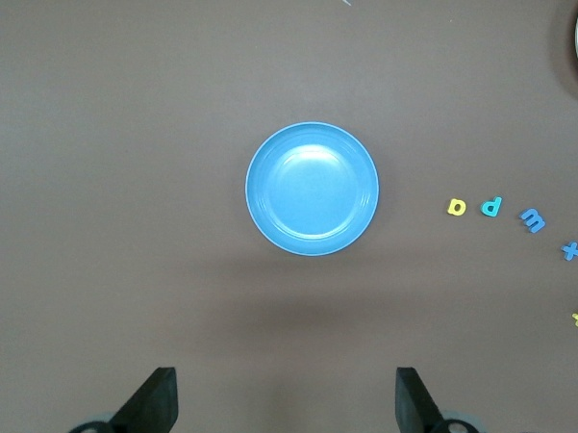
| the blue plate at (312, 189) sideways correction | right 0.012 meters |
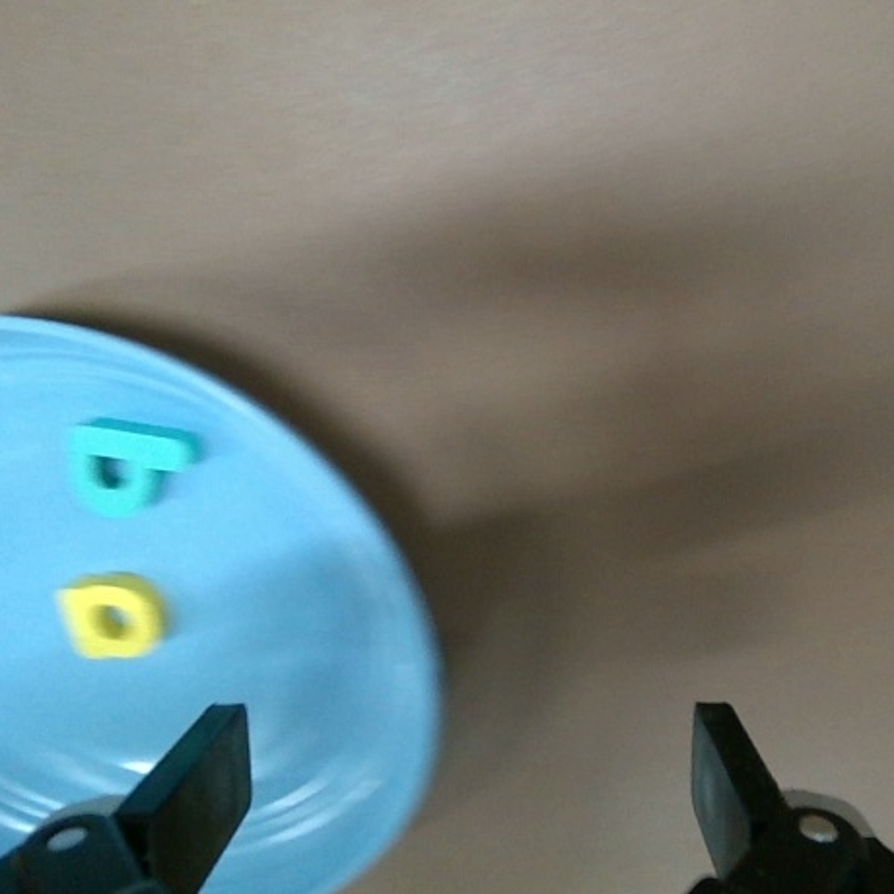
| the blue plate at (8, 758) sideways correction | left 0.147 meters |
